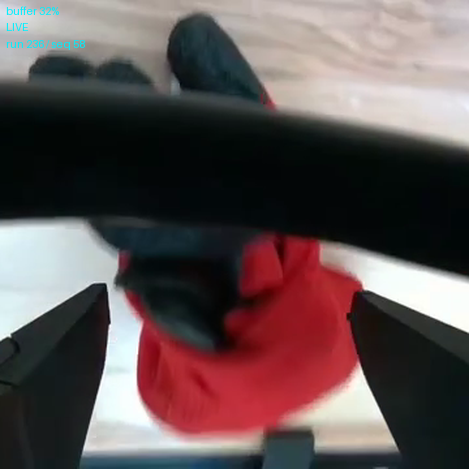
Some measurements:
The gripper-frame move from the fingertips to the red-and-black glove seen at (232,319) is 0.2 centimetres to the left, 0.4 centimetres down and 0.3 centimetres forward.
